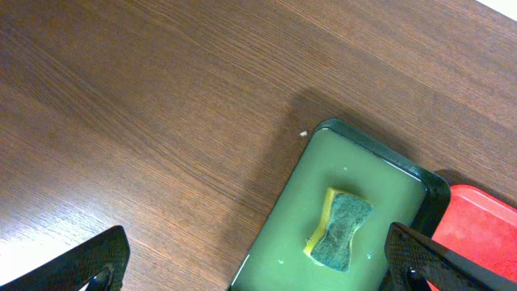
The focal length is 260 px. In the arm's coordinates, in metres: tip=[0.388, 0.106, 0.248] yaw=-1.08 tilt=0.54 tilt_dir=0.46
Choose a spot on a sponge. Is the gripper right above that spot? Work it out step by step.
Sponge: pixel (347, 210)
Spot straight below the gripper: (253, 187)
Error right in the image: about 0.117 m
Error up in the image: about -0.025 m
Image right, in the arm's axes = (cos(yaw), sin(yaw)) = (cos(-1.08), sin(-1.08)) = (0.471, -0.882)
Image up, in the arm's axes = (-sin(yaw), cos(yaw)) = (0.882, 0.471)
Move = error right * image right + error up * image up = 0.117 * (0.471, -0.882) + (-0.025) * (0.882, 0.471) = (0.033, -0.115) m
New position = tip + move = (0.388, 0.106) + (0.033, -0.115) = (0.421, -0.009) m
Distance to move = sqrt(0.033^2 + (-0.115)^2) = 0.120 m
Lined up (within 0.02 m)? 0.120 >= 0.02, so no
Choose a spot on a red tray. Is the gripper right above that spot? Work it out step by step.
Red tray: pixel (477, 230)
Spot straight below the gripper: (253, 187)
Error right in the image: about 0.304 m
Error up in the image: about -0.056 m
Image right, in the arm's axes = (cos(yaw), sin(yaw)) = (cos(-1.08), sin(-1.08)) = (0.471, -0.882)
Image up, in the arm's axes = (-sin(yaw), cos(yaw)) = (0.882, 0.471)
Move = error right * image right + error up * image up = 0.304 * (0.471, -0.882) + (-0.056) * (0.882, 0.471) = (0.094, -0.295) m
New position = tip + move = (0.388, 0.106) + (0.094, -0.295) = (0.482, -0.189) m
Distance to move = sqrt(0.094^2 + (-0.295)^2) = 0.310 m
Lined up (within 0.02 m)? 0.310 >= 0.02, so no
